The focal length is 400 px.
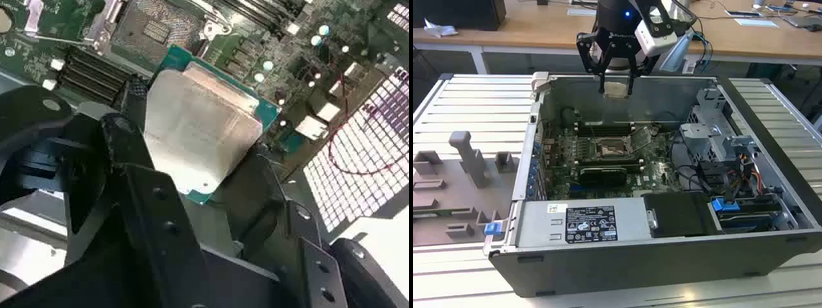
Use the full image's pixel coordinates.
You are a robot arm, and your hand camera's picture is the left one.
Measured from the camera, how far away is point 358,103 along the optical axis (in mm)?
326

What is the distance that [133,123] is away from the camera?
11.6 centimetres

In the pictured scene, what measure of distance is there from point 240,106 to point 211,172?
27 mm

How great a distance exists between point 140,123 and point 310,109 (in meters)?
0.250

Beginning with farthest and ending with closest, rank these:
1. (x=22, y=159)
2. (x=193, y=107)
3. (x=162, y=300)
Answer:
1. (x=193, y=107)
2. (x=22, y=159)
3. (x=162, y=300)

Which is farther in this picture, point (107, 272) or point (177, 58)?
point (177, 58)

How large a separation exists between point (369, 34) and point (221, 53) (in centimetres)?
11.7

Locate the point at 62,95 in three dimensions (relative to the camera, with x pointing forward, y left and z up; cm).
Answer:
(33.8, 12.4, 5.1)

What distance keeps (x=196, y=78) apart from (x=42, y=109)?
6.4 cm

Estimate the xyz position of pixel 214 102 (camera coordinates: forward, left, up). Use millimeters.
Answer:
(143, -3, 18)

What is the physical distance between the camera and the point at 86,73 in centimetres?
32.8

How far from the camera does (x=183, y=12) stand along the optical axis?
30.4 cm

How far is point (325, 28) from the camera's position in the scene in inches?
12.34

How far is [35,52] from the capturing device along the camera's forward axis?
31.7 centimetres

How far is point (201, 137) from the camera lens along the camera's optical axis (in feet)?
0.477

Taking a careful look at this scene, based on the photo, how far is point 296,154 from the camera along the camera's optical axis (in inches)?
14.61

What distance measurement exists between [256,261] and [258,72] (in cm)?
24.6

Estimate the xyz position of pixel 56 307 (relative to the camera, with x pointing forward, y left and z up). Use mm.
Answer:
(61, 23, -24)

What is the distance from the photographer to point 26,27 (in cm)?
25.9

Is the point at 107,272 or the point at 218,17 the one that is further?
the point at 218,17

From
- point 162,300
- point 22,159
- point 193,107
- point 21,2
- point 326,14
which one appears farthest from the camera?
point 326,14

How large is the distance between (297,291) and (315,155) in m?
0.275
